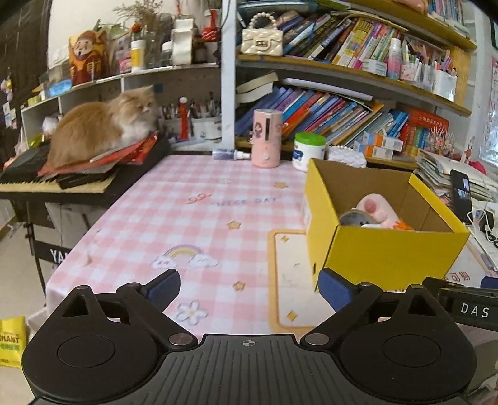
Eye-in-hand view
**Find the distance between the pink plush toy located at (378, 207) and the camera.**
~379mm

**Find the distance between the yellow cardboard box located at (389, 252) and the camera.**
~263mm

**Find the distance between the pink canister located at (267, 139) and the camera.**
~631mm

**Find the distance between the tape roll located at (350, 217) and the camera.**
~361mm

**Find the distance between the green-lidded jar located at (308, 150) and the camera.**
~628mm

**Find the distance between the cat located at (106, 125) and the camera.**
~601mm

